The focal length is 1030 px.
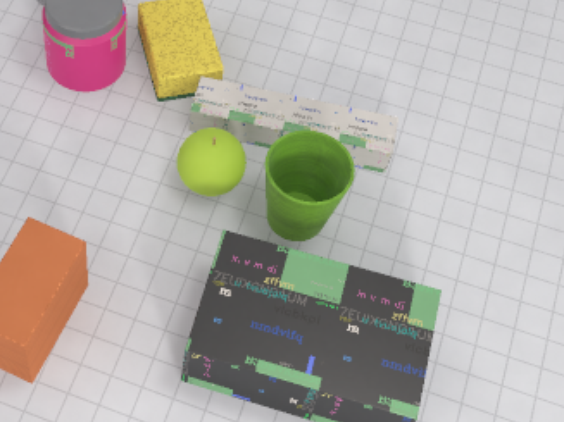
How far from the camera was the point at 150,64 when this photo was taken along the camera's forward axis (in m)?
1.064

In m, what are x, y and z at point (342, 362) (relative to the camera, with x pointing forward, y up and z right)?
(0.869, -0.125, 0.048)

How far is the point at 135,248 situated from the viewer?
0.976 meters

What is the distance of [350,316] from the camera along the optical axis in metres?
0.891

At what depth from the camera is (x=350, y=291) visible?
903 millimetres

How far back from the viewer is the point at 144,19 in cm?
107.0

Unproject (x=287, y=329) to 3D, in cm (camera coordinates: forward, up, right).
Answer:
(87.7, -9.9, 0.4)

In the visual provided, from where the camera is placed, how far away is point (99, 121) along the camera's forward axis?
1045 millimetres

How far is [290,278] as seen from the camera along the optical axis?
0.902m

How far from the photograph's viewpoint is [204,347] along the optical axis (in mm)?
858

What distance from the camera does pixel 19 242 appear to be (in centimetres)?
86.7

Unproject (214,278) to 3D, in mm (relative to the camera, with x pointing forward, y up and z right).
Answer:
(892, -58, -58)

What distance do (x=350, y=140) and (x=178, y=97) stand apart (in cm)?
18.3
